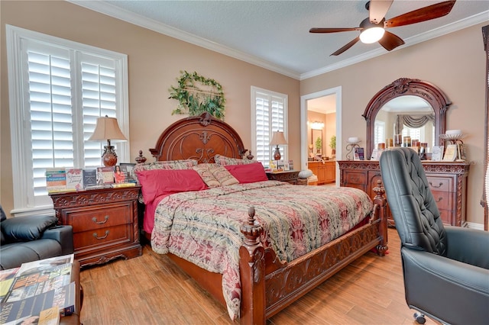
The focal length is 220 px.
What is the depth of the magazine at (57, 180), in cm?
221.5
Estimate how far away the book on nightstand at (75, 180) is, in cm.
230.3
